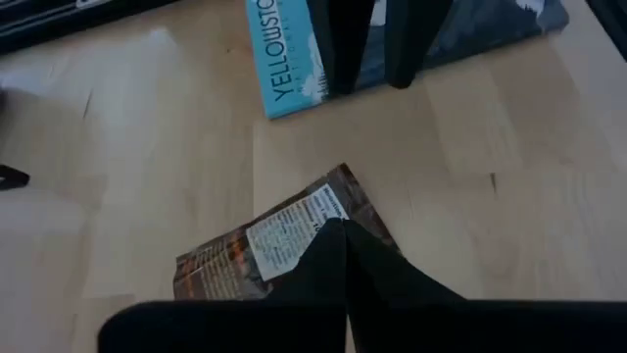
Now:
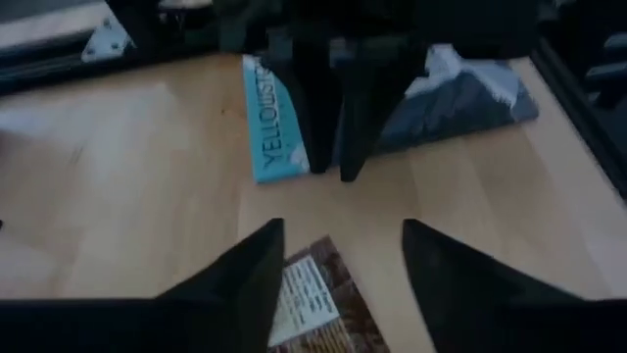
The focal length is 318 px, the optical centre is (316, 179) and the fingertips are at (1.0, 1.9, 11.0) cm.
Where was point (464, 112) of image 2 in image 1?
[485, 25]
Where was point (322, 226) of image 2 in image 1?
[338, 155]
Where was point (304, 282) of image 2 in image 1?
[323, 209]
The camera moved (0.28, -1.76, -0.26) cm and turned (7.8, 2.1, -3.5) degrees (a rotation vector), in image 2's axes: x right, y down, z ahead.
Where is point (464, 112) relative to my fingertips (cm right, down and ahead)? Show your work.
In image 1: (485, 25)
Lens distortion: small
Without the rotation = (485, 25) rotated by (-7.8, -2.1, 3.5) degrees = (469, 87)
Parallax in y = 87 - 112 = -25 px
Pixels from centre = 87 - 179 = -92 px
Depth = (focal length * move down - pixels from centre * move ahead) / parallax = (318 * (-1.76) - (-92) * (-0.26)) / (-25) = (-559.68 - 23.92) / (-25) = -583.6 / (-25) = 23.3 cm
Right of the camera = (x - centre x) * depth / focal length = (464 - 316) * 23.3 / 318 = 10.8 cm
Down from the camera = (y - centre y) * depth / focal length = (112 - 179) * 23.3 / 318 = -4.9 cm
Offset = (right, down, depth) - fingertips = (10.8, -4.9, 23.3) - (1.0, 1.9, 11.0) = (9.8, -6.8, 12.3) cm
Between the fingers? no
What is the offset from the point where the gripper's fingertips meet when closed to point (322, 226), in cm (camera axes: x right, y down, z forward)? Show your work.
In image 1: (338, 155)
Lens distortion: small
Without the rotation = (338, 155) rotated by (-7.8, -2.1, 3.5) degrees = (326, 199)
Parallax in y = 199 - 226 = -27 px
Pixels from centre = 199 - 179 = 20 px
Depth = (focal length * move down - pixels from centre * move ahead) / parallax = (318 * (-1.76) - 20 * (-0.26)) / (-27) = (-559.68 - (-5.2)) / (-27) = -554.48 / (-27) = 20.5 cm
Right of the camera = (x - centre x) * depth / focal length = (322 - 316) * 20.5 / 318 = 0.4 cm
Down from the camera = (y - centre y) * depth / focal length = (226 - 179) * 20.5 / 318 = 3.0 cm
Offset = (right, down, depth) - fingertips = (0.4, 3.0, 20.5) - (1.0, 1.9, 11.0) = (-0.6, 1.1, 9.5) cm
Between the fingers? no
